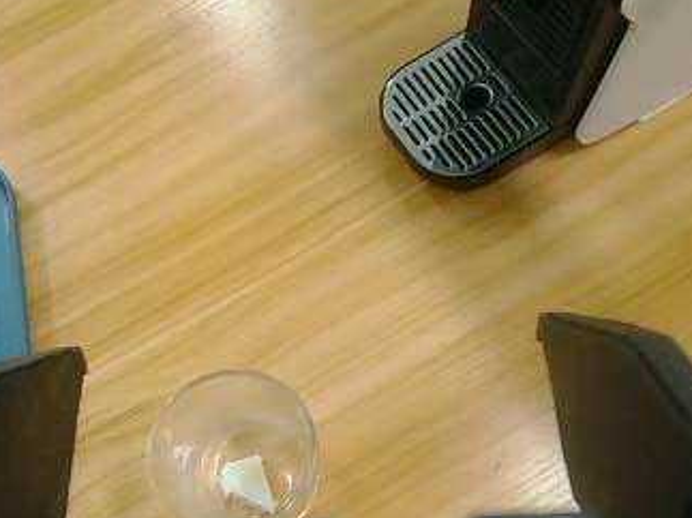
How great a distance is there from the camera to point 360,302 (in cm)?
37.2

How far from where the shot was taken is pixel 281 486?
326mm

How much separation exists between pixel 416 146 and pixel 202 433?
0.204 m

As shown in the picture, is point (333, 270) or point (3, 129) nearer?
point (333, 270)

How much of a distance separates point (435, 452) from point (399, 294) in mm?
94

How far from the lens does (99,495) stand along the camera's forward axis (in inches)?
12.69

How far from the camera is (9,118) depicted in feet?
1.409

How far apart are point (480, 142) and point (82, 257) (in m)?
0.244

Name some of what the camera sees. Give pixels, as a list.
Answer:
- glass (232, 450)

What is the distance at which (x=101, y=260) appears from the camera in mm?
385

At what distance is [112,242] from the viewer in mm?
390

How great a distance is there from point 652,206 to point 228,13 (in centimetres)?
29.7

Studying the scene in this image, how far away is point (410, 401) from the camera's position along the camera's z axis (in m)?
0.346

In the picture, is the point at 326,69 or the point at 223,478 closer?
the point at 223,478

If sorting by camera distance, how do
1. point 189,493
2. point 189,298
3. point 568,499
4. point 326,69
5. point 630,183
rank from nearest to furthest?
point 189,493 < point 568,499 < point 189,298 < point 630,183 < point 326,69

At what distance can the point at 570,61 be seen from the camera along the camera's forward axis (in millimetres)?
353

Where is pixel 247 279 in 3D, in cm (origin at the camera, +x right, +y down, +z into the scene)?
(-5.8, 1.2, 37.9)

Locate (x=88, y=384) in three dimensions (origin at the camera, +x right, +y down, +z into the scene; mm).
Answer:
(-147, 70, 350)
